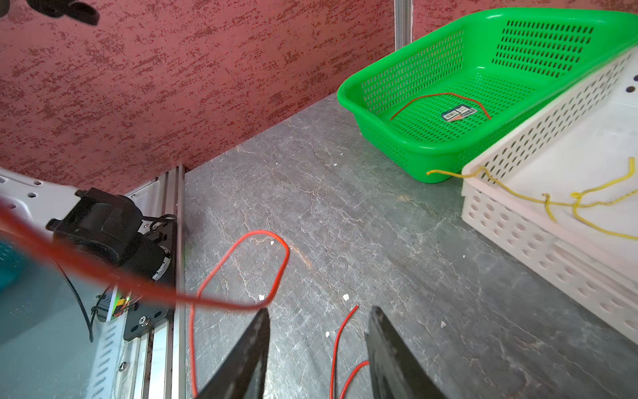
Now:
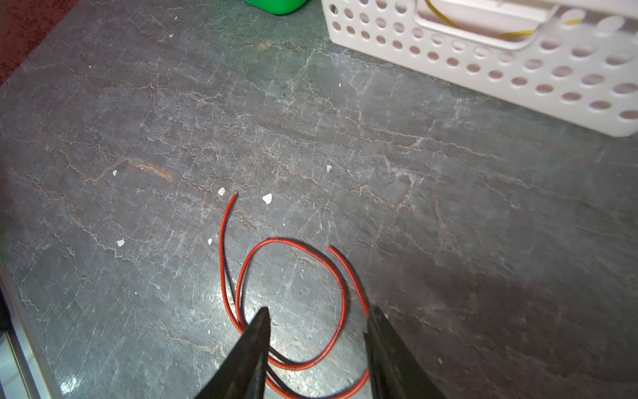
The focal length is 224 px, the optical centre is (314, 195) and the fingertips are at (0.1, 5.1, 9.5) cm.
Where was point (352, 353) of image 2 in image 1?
out of view
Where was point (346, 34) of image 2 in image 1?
[478, 223]
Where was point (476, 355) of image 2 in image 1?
out of view
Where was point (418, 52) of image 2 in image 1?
[547, 267]
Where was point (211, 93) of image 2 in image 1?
[355, 217]
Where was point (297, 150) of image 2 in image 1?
[416, 294]
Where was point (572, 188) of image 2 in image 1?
out of view
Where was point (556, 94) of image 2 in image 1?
out of view
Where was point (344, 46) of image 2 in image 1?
[473, 227]
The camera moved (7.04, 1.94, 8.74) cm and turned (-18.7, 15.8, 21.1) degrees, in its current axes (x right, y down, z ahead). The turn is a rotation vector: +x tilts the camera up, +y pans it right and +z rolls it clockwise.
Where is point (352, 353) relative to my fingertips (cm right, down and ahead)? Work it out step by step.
In image 1: out of view, so can't triangulate
Depth ≈ 15.3 cm
Right of the camera ≈ 2.6 cm
Down from the camera ≈ 10.1 cm
From the fingertips = (right, down, depth) − fingertips = (2.6, 10.1, 15.3) − (0.1, 5.1, 9.5) = (2.5, 5.0, 5.8) cm
Between the fingers? no
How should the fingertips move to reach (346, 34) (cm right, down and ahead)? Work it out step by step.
In image 1: (478, 223)
Lens distortion: small, but non-square pixels can throw off triangulation
Depth ≈ 20.4 cm
Right of the camera ≈ 2.9 cm
Down from the camera ≈ -13.7 cm
From the fingertips = (right, down, depth) − fingertips = (2.9, -13.7, 20.4) − (0.1, 5.1, 9.5) = (2.8, -18.8, 10.9) cm
Between the fingers? no
